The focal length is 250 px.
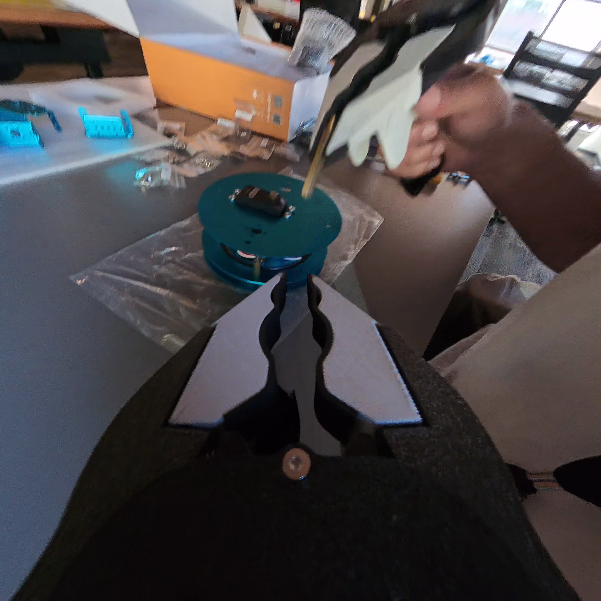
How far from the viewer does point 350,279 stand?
0.267 m

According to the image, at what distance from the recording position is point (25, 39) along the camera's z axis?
812mm

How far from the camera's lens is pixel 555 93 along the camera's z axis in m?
1.463

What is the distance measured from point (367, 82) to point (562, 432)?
0.815ft

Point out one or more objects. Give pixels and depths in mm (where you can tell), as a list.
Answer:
- orange box (215, 84): 433 mm
- teal disc assembly (270, 227): 198 mm
- slim brass pin (317, 159): 151 mm
- clear plastic bag (156, 279)
- grey table (65, 325): 185 mm

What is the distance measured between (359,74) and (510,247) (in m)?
2.272

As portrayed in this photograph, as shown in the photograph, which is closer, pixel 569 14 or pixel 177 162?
pixel 177 162

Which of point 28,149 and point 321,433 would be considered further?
point 28,149

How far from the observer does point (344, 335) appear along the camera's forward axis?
91 mm

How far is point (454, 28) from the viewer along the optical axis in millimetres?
143

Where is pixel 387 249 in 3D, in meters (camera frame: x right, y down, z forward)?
(0.107, -0.063, 0.311)

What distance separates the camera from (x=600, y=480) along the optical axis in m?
0.130

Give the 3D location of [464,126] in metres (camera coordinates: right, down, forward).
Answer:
(0.136, -0.145, 0.210)

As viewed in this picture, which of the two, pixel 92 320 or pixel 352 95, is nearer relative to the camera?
pixel 352 95

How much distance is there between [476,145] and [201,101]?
469mm

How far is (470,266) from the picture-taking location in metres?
1.585

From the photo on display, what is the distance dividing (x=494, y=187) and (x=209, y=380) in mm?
340

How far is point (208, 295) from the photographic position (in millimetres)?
223
